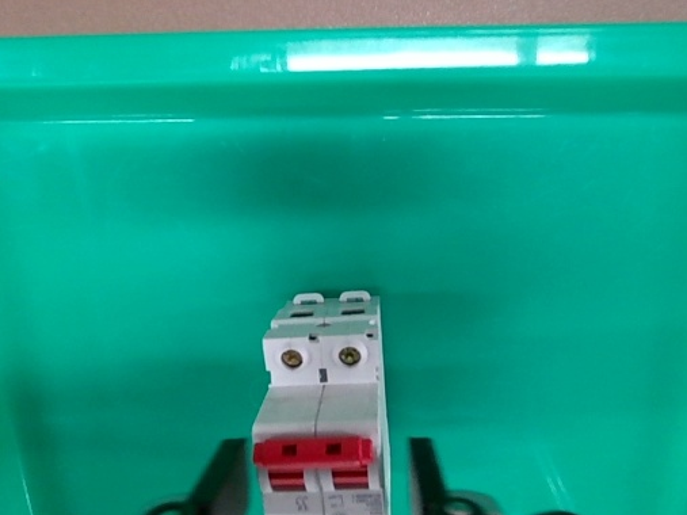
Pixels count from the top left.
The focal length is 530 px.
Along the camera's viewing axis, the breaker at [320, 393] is 157 mm out.
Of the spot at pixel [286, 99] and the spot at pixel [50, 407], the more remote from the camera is the spot at pixel [50, 407].
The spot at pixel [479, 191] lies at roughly 185 mm from the camera.
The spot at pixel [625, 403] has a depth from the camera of 201 mm.
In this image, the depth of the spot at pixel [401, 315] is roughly 199 mm.
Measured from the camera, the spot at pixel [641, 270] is 187 mm away.
